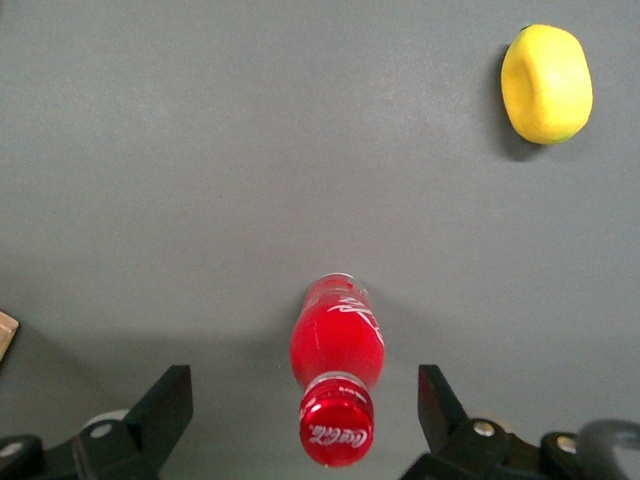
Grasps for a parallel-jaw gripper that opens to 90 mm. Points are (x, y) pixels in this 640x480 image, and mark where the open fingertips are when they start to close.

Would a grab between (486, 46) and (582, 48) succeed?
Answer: Yes

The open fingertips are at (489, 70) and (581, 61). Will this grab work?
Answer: Yes

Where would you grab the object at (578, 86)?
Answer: [[485, 99], [592, 76]]

